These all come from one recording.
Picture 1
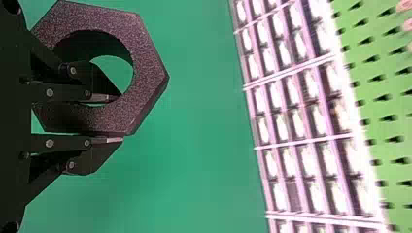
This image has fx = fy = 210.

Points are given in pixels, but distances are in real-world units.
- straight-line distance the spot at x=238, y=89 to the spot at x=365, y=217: 0.374 m
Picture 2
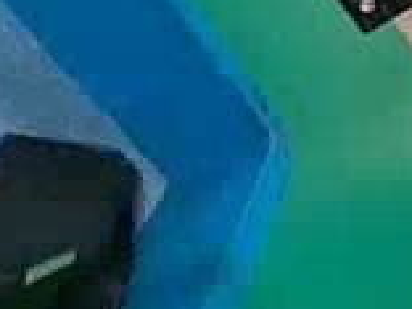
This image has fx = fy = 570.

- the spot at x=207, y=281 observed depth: 0.274 m
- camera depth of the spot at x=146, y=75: 0.360 m
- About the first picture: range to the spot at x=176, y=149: 0.370 m
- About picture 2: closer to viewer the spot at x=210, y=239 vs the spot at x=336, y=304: the spot at x=210, y=239
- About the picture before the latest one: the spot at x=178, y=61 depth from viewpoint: 0.416 m
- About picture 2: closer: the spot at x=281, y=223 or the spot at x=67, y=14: the spot at x=67, y=14
